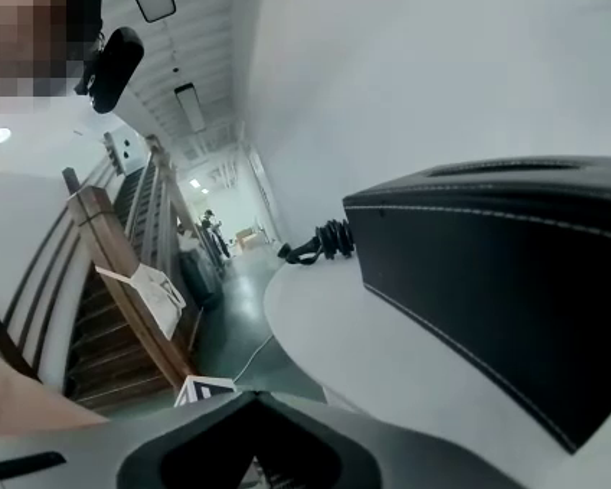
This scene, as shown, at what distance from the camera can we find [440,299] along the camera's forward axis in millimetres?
123

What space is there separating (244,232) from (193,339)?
140.17 inches

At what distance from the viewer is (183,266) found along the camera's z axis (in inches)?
81.06

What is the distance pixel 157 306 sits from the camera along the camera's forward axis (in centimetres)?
85.9

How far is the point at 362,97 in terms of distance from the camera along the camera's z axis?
83.9 cm

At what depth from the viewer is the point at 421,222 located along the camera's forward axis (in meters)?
0.12

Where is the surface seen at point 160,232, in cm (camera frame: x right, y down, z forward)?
(-129.0, -15.2, 170.5)

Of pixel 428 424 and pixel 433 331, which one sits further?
pixel 433 331

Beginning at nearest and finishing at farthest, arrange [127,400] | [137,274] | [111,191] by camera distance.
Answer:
[137,274], [127,400], [111,191]

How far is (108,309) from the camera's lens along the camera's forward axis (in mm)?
1375

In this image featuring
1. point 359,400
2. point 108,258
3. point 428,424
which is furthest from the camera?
point 108,258

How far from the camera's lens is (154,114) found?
235.3 cm

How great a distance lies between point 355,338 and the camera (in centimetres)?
16.8

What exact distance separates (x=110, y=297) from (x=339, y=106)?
7.904ft

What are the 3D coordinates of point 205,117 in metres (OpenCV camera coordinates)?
(-1.483, -2.104, 3.109)

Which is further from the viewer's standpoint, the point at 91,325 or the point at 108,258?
the point at 91,325

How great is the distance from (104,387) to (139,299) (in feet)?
3.53

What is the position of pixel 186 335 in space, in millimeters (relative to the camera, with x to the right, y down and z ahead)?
(-950, 719, 1467)

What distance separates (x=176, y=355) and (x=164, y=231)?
1.41 meters

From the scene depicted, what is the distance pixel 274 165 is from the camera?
97.58 inches

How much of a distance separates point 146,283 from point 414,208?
1.12 metres

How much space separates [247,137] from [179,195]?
54.15 inches

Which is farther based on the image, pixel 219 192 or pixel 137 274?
pixel 219 192
